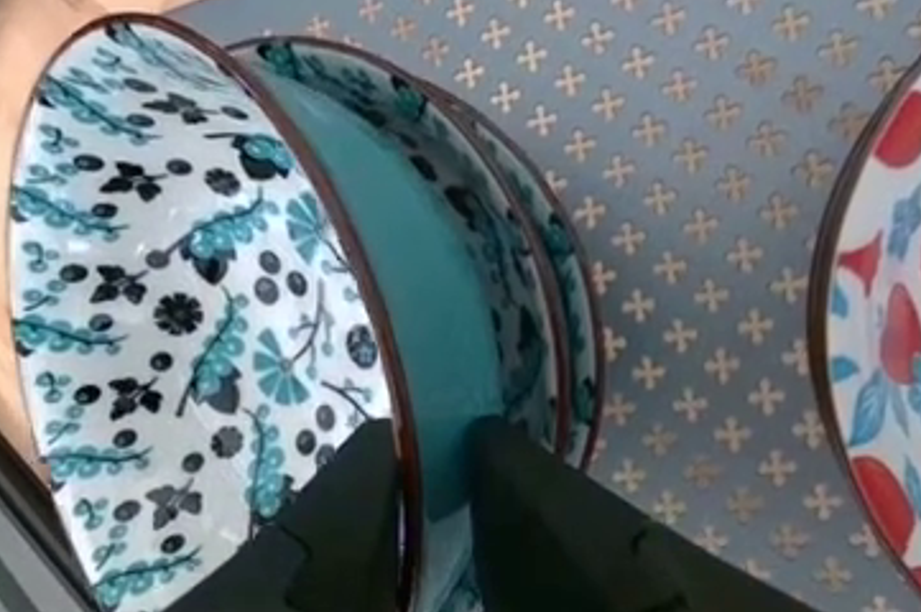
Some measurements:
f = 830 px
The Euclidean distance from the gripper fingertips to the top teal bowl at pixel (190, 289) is 9.2 cm.
